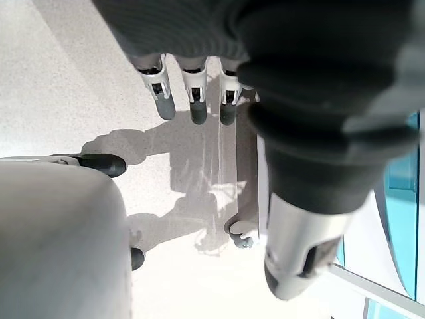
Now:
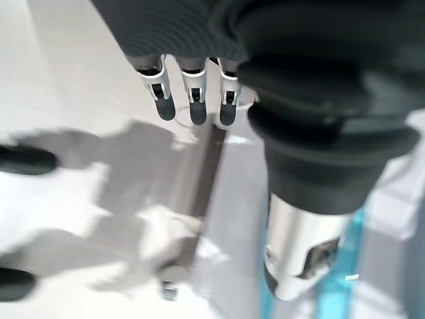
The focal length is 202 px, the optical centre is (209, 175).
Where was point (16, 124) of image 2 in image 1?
[75, 132]
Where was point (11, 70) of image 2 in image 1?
[54, 85]
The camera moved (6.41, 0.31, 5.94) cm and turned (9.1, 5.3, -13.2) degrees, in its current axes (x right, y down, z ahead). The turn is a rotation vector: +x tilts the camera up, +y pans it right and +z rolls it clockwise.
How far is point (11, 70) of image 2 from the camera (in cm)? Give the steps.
In image 1: (54, 85)
Lens distortion: small
With the camera's turn undone = (54, 85) rotated by (-9.1, -5.3, 13.2) degrees = (57, 82)
Parallax in x = 57 - 11 = 46 px
Pixels from centre = 57 - 209 = -152 px
Depth = (focal length * move right - pixels from centre * move ahead) / parallax = (202 * 6.41 - (-152) * 5.94) / 46 = (1294.82 - (-902.88)) / 46 = 2197.7 / 46 = 47.8 cm
